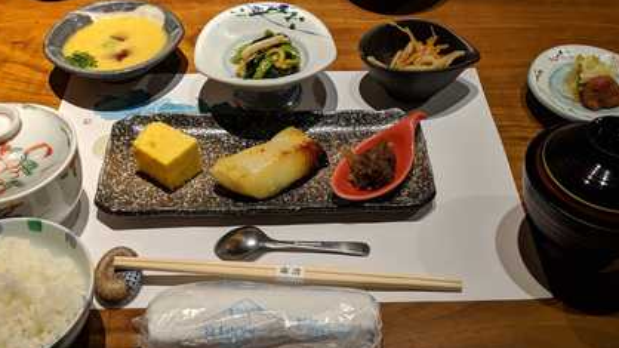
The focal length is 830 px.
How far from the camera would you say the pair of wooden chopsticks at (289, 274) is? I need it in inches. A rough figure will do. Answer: around 21 inches
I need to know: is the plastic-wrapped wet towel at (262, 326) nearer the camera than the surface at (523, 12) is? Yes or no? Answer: yes
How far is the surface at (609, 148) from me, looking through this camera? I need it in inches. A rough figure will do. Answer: around 20 inches
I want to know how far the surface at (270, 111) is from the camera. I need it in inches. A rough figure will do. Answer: around 26 inches
